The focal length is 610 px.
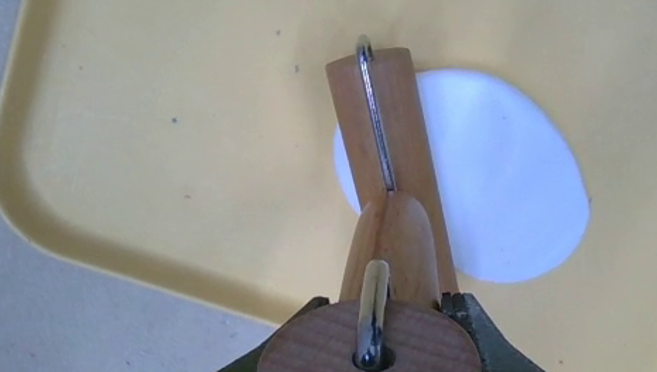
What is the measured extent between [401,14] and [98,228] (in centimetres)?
14.6

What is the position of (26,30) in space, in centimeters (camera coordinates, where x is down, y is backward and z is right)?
(-5.5, -23.4, -10.5)

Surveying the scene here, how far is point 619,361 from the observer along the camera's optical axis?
0.27 meters

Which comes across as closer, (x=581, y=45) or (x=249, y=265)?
(x=581, y=45)

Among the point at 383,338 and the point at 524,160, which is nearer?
the point at 383,338

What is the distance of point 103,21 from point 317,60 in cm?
7.7

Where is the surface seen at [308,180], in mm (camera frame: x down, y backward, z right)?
(-2, -248, -7)

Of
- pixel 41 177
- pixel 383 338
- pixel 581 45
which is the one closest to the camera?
pixel 383 338

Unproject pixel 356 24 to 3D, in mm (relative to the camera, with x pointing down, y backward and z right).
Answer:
(-60, -229, 11)

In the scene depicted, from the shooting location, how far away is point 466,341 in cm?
9.3

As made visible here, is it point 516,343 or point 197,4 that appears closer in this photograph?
point 197,4

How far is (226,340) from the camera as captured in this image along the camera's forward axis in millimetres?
271

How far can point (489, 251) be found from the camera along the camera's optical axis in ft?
0.82

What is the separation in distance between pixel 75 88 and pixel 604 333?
0.802 feet

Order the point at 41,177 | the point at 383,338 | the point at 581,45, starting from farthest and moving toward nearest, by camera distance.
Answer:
1. the point at 41,177
2. the point at 581,45
3. the point at 383,338

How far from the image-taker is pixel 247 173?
0.25 metres

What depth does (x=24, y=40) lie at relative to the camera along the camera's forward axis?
23.5 cm

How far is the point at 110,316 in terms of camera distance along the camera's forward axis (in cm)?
26.9

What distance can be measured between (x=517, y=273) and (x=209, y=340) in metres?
0.14

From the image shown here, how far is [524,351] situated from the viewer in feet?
0.88

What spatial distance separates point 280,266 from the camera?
0.26 meters

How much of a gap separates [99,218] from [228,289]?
5.7 cm

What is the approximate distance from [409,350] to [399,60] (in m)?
0.14
